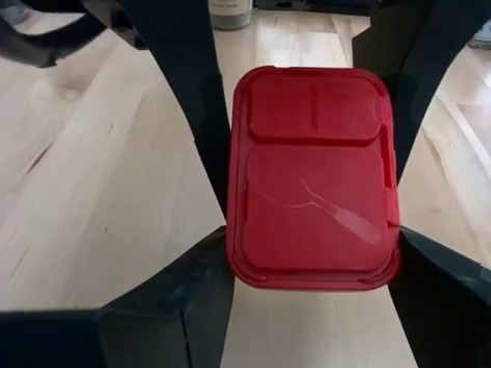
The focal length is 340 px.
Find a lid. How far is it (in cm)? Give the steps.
Location: (313, 171)
Edges: (313, 68), (313, 290)
Apparent size = 290 - 68 = 222 px
Real size ~ 6.0 cm
Distance = focal length * real size / apparent size = 340 * 6.0 / 222 = 9.2 cm
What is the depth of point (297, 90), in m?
0.09
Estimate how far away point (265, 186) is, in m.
0.09
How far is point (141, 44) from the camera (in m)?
0.09
